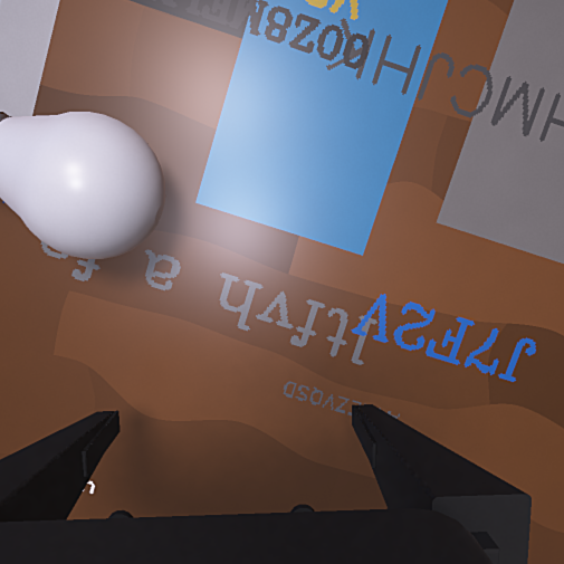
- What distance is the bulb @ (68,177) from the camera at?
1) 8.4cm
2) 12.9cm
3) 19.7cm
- 2
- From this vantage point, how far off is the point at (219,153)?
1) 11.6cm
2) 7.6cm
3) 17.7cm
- 3
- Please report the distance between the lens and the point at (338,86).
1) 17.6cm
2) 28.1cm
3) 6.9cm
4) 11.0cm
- 1
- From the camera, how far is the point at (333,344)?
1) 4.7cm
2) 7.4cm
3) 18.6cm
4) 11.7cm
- 3
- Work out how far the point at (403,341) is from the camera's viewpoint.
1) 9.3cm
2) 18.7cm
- 2
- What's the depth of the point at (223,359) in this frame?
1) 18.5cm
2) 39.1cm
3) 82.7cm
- 1
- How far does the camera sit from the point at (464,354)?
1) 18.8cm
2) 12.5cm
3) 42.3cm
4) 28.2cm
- 1
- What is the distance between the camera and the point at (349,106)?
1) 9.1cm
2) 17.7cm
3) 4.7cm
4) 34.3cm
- 2
